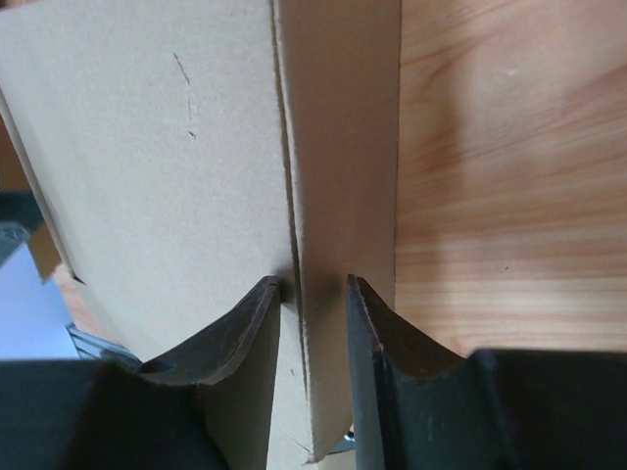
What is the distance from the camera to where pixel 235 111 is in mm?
128

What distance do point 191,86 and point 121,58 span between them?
0.141 feet

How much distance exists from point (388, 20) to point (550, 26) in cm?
4.8

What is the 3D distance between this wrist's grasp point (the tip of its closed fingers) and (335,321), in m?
0.02

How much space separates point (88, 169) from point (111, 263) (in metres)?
0.07

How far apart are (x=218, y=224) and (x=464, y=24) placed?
0.11 metres

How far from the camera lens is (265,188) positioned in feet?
0.44

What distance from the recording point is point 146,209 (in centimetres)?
19.7

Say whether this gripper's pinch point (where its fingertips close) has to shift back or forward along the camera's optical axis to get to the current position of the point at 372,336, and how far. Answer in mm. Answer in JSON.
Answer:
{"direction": "back", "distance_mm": 61}

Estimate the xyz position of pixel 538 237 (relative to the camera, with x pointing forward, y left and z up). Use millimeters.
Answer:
(138, -74, -1)

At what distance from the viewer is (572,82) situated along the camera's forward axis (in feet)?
0.38

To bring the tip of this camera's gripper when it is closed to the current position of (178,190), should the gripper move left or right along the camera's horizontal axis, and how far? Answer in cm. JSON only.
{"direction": "left", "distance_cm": 4.9}

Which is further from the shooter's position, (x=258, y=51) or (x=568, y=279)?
(x=568, y=279)

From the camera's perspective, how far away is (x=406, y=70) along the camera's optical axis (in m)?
0.15

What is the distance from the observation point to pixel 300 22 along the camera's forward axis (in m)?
0.11

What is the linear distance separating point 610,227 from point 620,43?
0.05 m

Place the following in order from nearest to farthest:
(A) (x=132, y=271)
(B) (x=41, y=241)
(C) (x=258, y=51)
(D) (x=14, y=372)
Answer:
(D) (x=14, y=372) → (C) (x=258, y=51) → (A) (x=132, y=271) → (B) (x=41, y=241)

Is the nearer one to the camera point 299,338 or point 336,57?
point 336,57

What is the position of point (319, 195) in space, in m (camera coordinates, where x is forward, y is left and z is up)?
(0.133, -0.002, 0.013)

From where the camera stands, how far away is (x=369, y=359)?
0.260ft

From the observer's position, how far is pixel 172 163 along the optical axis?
6.45 inches

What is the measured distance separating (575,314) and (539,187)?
0.148 ft

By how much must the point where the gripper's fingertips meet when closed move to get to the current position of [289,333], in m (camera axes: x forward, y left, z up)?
(0.002, 0.003, -0.018)

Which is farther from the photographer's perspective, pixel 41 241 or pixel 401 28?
pixel 41 241

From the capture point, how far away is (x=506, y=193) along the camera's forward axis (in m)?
0.14

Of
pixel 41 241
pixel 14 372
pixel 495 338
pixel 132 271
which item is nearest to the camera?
pixel 14 372

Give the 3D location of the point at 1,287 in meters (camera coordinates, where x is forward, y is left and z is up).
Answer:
(0.719, 0.538, -0.090)
